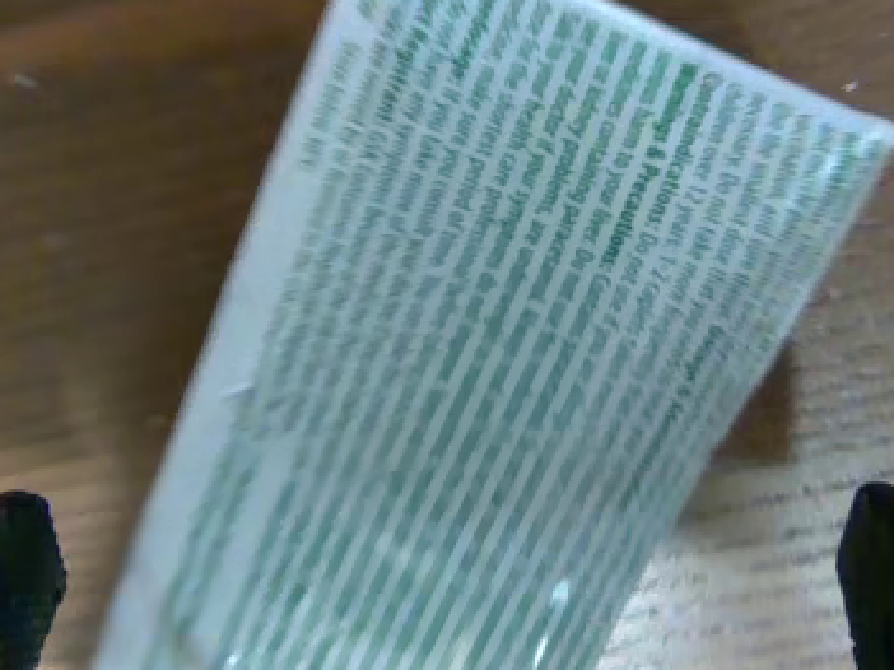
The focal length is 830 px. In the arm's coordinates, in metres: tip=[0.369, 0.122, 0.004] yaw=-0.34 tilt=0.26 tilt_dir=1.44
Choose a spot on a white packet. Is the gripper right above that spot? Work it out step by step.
White packet: at (561, 194)
Where the gripper would land: (420, 531)
Offset right in the picture: about 0.013 m
Offset up in the picture: about 0.041 m
Picture right, in the arm's axes = (cos(yaw), sin(yaw)) = (cos(-0.34), sin(-0.34)) = (0.943, -0.333)
Picture up, in the arm's axes = (-sin(yaw), cos(yaw)) = (0.333, 0.943)
Move = offset right * picture right + offset up * picture up = 0.013 * (0.943, -0.333) + 0.041 * (0.333, 0.943) = (0.026, 0.034) m
New position = tip + move = (0.369, 0.122) + (0.026, 0.034) = (0.395, 0.156) m
Distance to move = sqrt(0.026^2 + 0.034^2) = 0.043 m
Lined up (within 0.02 m)? 0.043 >= 0.02, so no
